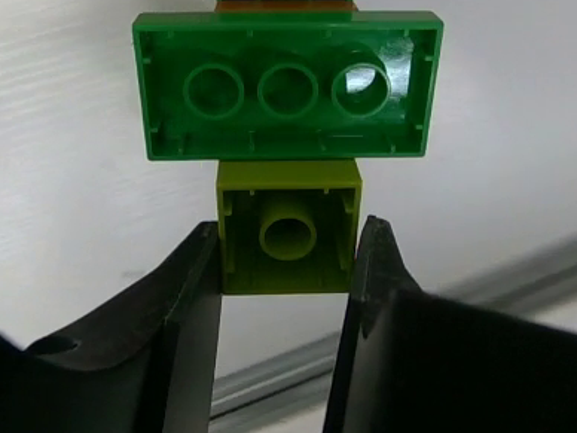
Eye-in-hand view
distance camera to the dark green plate near (289, 87): 126 mm
distance camera to the spot at (82, 192): 263 mm
distance camera to the spot at (281, 377): 347 mm
distance camera to the spot at (298, 238): 138 mm
distance camera to the spot at (124, 402): 63 mm
distance camera to the spot at (564, 121): 320 mm
distance from camera to the spot at (344, 26): 117 mm
